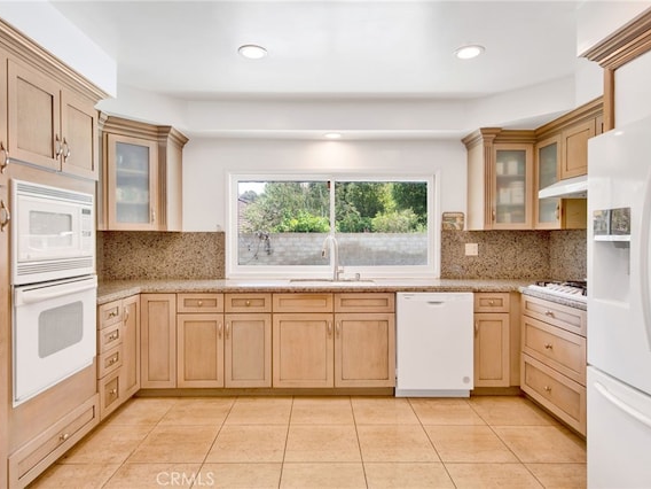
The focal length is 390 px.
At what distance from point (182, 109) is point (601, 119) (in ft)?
10.2

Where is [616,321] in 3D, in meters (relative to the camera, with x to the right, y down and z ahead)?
(1.19, 0.32, 1.62)

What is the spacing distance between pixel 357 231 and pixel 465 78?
1.57 metres

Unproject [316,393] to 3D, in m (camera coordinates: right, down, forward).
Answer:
(-0.07, 1.18, 3.07)

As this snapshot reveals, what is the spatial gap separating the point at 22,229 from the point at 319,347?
6.78ft

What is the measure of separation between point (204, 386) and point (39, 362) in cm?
135

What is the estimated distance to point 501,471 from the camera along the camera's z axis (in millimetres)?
2129

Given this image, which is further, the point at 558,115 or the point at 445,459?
the point at 558,115

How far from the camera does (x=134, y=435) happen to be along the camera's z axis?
2.43 metres

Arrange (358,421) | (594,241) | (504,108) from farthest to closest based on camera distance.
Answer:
(504,108) → (358,421) → (594,241)

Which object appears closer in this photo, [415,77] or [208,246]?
[415,77]

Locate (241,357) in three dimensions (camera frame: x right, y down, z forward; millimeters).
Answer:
(-663, 885, 3007)

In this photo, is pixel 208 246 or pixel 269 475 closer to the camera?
pixel 269 475

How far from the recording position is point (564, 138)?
301 cm

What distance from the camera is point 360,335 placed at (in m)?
3.05

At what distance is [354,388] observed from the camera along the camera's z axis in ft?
10.1

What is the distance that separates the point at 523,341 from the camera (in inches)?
119

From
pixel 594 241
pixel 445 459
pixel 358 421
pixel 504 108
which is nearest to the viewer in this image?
pixel 594 241

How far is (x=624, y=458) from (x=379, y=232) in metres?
2.47

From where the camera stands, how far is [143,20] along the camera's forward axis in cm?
205

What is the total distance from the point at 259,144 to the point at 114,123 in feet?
3.98

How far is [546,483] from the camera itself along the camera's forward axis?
2.03 meters

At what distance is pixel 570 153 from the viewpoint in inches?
116
